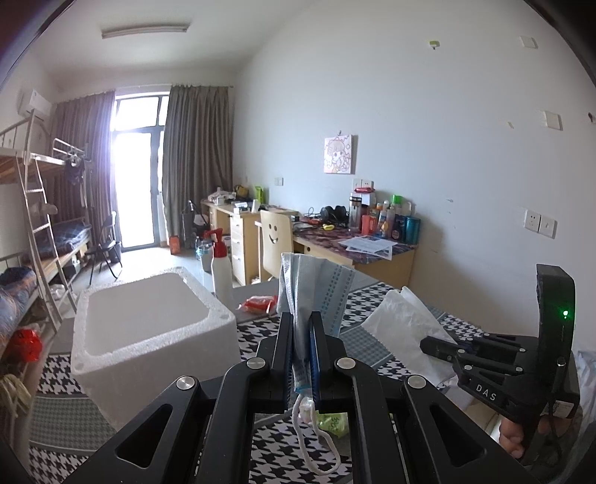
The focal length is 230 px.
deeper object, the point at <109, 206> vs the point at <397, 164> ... the point at <109, 206>
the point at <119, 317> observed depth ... 0.24 m
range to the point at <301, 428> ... 0.24 m
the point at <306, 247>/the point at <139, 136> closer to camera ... the point at <306, 247>
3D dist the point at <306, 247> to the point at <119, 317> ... 0.99 m
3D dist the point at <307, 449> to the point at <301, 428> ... 0.03 m
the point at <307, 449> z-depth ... 0.21 m
